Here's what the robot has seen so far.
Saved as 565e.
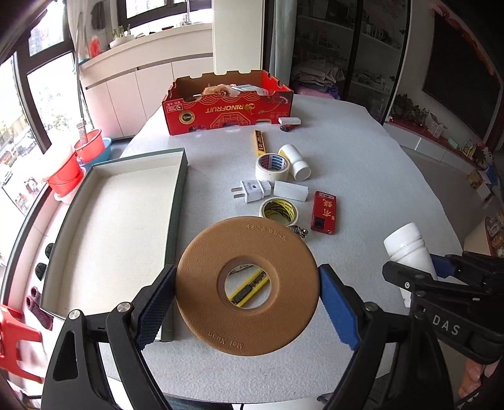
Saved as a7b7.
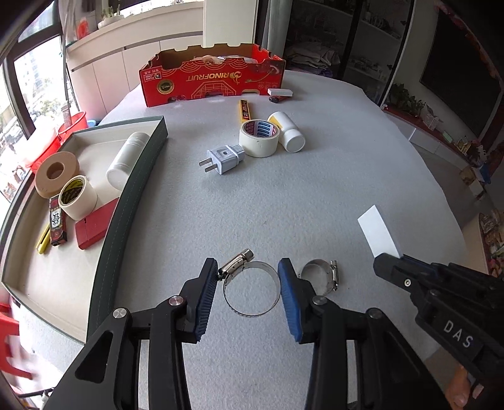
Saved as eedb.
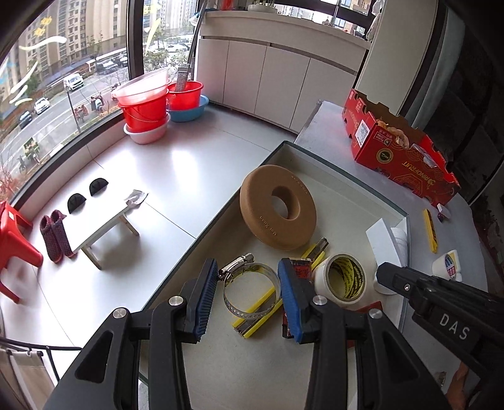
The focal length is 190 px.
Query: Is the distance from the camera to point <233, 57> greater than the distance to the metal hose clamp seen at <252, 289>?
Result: yes
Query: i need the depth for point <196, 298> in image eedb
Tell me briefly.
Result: Close to 79 mm.
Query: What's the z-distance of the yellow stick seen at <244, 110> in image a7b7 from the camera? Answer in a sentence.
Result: I'd say 300 mm.
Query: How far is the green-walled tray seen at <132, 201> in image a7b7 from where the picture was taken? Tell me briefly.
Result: 179 mm from the camera.
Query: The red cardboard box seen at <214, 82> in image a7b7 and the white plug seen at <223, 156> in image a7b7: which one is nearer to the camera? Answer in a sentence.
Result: The white plug is closest.
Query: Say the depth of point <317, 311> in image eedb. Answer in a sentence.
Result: The depth is 71 mm.
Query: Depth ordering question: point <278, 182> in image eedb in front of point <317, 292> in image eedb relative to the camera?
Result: no
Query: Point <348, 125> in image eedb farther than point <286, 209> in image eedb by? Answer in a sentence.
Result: I'd say 168 mm.
